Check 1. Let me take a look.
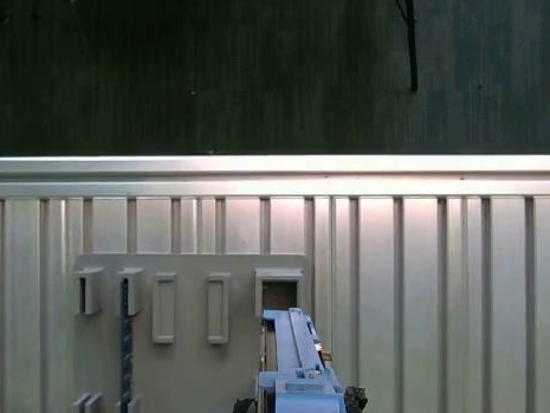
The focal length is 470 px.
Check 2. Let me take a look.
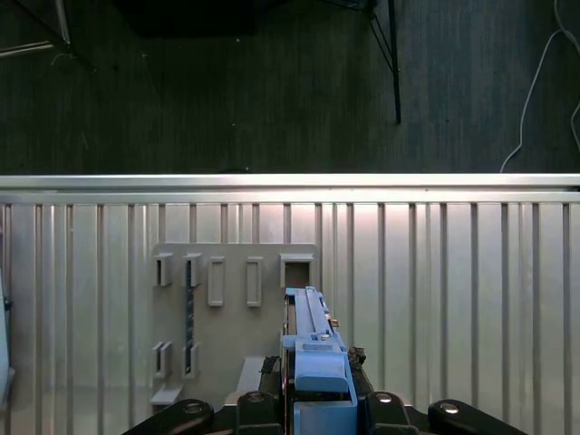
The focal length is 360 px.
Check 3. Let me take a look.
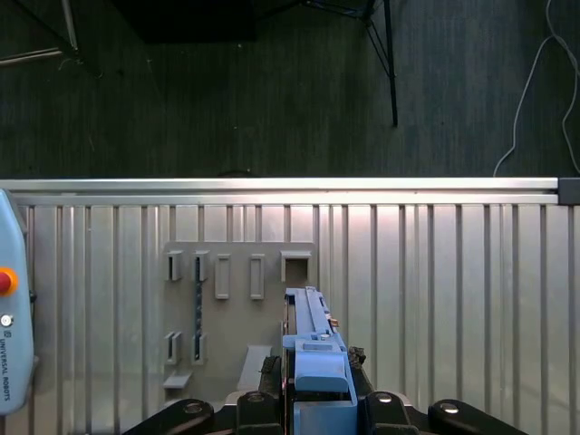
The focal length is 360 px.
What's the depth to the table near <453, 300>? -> Approximately 496 millimeters.
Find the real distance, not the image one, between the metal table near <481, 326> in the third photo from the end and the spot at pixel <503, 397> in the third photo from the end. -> About 67 millimeters.
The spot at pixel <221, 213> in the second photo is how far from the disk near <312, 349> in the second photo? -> They're about 339 millimeters apart.
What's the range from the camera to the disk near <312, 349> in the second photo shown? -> Roughly 134 millimeters from the viewpoint.
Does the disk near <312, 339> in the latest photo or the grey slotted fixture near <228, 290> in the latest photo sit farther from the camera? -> The grey slotted fixture is the more distant one.
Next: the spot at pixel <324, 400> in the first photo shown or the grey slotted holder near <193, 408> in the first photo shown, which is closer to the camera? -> Going with the spot at pixel <324, 400> in the first photo shown.
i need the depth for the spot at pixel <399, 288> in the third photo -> 496 millimeters.
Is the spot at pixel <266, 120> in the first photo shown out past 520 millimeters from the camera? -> Yes
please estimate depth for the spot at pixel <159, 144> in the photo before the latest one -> 1273 millimeters or so.
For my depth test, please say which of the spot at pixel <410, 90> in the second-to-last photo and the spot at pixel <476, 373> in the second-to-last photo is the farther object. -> The spot at pixel <410, 90> in the second-to-last photo is the more distant one.
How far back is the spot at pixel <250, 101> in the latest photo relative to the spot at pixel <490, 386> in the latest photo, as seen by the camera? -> Approximately 823 millimeters.
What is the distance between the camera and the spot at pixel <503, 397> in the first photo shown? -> Depth: 415 millimeters.
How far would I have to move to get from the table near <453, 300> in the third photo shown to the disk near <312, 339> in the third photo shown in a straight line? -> Looks like 419 millimeters.
